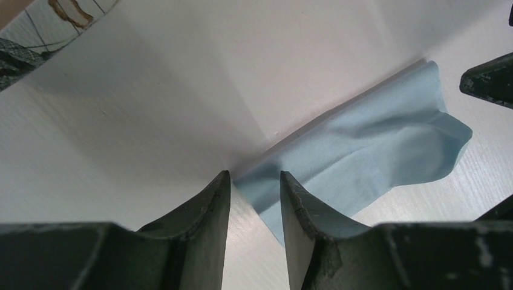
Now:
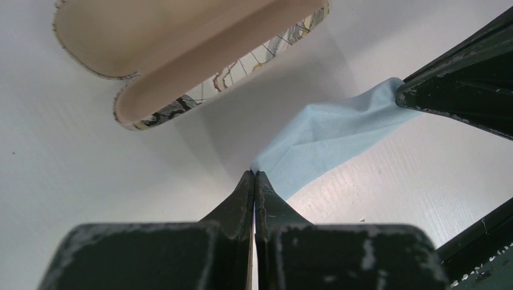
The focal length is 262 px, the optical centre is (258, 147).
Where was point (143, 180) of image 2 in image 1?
[42, 179]
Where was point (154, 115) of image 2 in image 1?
out of view
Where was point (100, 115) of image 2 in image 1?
out of view
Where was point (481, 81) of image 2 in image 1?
moved
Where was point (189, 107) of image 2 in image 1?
[24, 63]
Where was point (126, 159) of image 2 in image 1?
[8, 152]
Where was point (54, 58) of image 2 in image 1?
out of view
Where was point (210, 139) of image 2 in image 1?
[128, 110]
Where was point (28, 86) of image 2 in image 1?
out of view
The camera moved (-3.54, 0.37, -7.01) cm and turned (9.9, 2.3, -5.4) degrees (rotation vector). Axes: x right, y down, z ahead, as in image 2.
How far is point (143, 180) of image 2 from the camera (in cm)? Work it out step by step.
In image 1: (42, 179)
Lens distortion: small
With the camera's turn undone = (42, 179) rotated by (-9.9, -2.3, 5.4) degrees = (12, 206)
Shift in x = 12 - 143 = -131 px
Pixels from centre = 12 - 258 = -246 px
Depth = (focal length * move right - pixels from centre * move ahead) / shift = (262 * (-3.54) - (-246) * (-7.01)) / (-131) = (-927.48 - 1724.46) / (-131) = -2651.94 / (-131) = 20.2 cm
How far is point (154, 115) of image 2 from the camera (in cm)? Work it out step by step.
In image 1: out of view, so can't triangulate
Depth by eye: about 14.7 cm
